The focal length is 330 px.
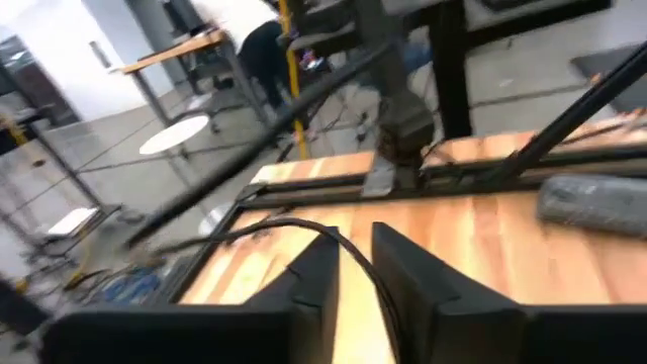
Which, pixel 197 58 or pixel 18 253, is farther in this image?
pixel 197 58

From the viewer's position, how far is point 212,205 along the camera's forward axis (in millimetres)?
2342

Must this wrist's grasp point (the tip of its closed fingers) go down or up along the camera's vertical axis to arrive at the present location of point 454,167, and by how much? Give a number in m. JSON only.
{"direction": "up", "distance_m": 0.050}

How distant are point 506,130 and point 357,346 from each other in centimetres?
179.8

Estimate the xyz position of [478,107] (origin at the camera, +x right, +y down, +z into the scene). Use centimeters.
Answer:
(100.1, -50.7, 213.6)

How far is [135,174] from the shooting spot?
3.279 metres

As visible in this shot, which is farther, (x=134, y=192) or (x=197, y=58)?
(x=197, y=58)

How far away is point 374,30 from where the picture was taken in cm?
44.3

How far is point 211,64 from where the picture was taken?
322.6cm

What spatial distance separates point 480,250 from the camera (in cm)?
43.8

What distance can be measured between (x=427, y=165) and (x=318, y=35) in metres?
0.467

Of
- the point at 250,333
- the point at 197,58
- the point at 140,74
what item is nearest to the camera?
the point at 250,333

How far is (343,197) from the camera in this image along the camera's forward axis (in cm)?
61.2

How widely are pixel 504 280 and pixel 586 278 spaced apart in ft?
0.270

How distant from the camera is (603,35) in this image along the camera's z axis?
2.419 m

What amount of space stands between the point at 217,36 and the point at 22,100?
1296 mm

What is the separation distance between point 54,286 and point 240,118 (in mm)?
2261

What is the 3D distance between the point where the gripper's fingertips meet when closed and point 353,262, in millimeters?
397

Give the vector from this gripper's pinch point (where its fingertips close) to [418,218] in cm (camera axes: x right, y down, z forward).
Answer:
(13.7, 3.5, 41.5)

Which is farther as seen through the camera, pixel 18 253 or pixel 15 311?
pixel 18 253

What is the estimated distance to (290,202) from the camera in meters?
0.654

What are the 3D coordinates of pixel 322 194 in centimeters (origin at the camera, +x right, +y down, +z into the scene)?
(-0.6, 1.9, 63.9)

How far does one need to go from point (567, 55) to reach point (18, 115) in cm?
369.0

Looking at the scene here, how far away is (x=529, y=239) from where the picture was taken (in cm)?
42.7

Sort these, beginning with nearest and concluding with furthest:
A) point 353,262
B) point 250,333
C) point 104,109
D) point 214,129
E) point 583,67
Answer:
point 250,333
point 353,262
point 583,67
point 214,129
point 104,109

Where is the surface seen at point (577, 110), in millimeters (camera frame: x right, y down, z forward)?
(320, -95, 412)

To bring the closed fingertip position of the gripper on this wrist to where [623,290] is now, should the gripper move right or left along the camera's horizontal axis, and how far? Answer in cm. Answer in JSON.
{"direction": "right", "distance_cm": 30.2}
